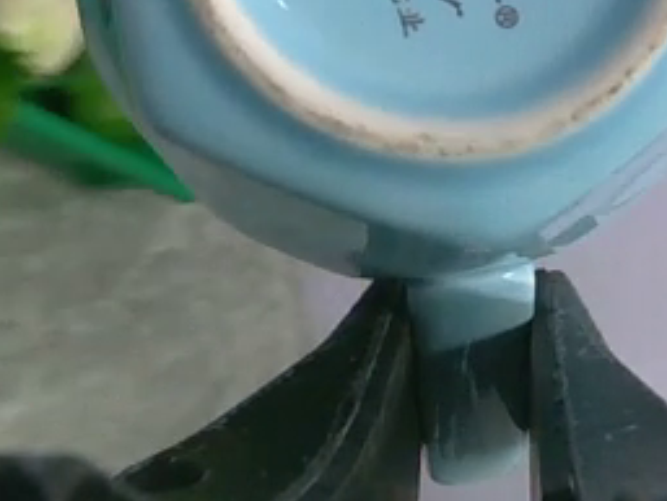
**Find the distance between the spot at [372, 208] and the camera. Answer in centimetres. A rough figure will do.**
9 centimetres

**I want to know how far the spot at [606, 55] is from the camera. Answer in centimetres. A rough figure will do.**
9 centimetres

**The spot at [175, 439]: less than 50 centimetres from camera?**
no

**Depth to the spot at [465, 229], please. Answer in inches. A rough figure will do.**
4 inches

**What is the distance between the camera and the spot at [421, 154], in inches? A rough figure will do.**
4 inches

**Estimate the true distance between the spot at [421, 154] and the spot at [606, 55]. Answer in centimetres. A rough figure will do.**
2 centimetres

